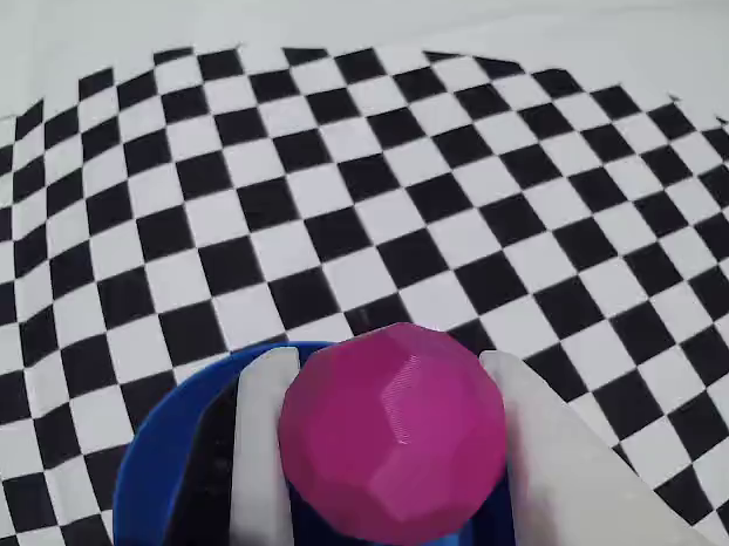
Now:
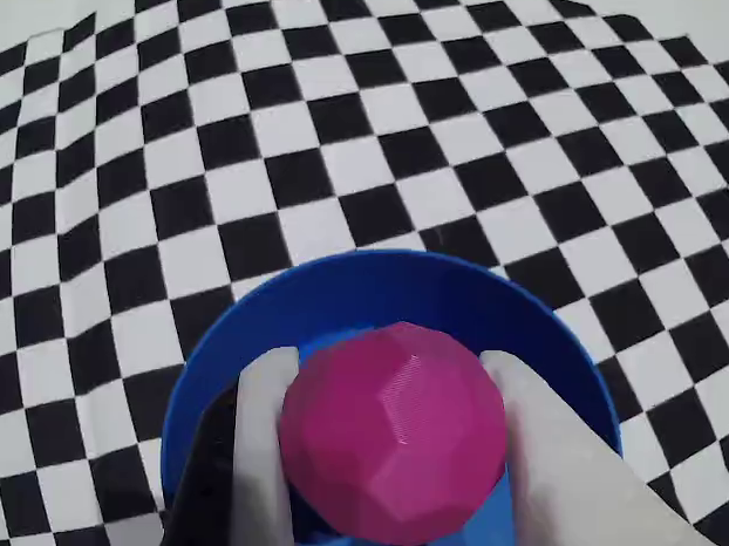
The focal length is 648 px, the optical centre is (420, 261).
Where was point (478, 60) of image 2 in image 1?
[403, 133]
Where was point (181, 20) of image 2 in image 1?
[120, 108]
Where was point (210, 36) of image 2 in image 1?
[147, 125]
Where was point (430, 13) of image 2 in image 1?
[357, 86]
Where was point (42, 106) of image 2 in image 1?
[1, 196]
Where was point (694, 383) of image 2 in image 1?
[620, 442]
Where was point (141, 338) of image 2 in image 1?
[97, 419]
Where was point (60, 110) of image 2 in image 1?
[15, 201]
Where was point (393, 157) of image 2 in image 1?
[319, 240]
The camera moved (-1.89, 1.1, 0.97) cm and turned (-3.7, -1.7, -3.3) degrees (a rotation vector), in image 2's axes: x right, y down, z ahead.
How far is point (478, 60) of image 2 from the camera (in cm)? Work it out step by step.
Match in image 1: (403, 133)
Lens distortion: too large to triangulate
Depth ≈ 24.1 cm
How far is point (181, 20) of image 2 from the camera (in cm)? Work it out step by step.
Match in image 1: (120, 108)
Lens distortion: too large to triangulate
Depth ≈ 23.7 cm
